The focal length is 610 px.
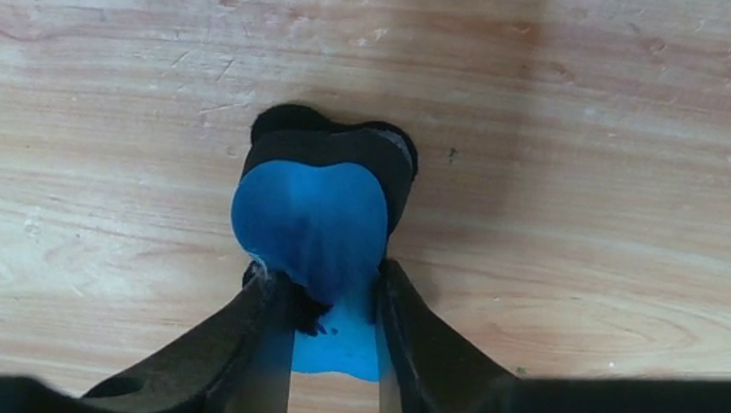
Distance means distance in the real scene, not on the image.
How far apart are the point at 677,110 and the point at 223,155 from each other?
9.9 centimetres

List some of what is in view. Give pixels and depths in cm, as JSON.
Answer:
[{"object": "small blue-and-black eraser", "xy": [317, 221], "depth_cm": 12.1}]

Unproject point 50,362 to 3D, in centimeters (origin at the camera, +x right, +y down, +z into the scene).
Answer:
(-11.4, 5.6, 22.0)

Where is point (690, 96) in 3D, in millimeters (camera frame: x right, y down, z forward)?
(64, -22, 119)

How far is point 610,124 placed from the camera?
0.413 feet

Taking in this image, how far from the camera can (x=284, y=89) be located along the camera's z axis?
0.431 ft

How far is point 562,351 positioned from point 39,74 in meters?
0.153

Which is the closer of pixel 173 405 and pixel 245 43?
pixel 173 405

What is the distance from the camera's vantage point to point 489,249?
15.4 centimetres

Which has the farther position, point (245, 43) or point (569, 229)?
point (569, 229)

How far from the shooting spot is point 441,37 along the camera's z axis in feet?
0.389

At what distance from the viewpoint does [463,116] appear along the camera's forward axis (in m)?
0.129

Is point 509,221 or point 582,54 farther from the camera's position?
point 509,221

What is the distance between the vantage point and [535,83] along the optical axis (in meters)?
0.122

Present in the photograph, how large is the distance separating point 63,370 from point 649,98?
0.212 meters

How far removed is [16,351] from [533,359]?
17.9 centimetres

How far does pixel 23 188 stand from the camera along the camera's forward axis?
163 mm

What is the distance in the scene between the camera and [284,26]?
0.122 m
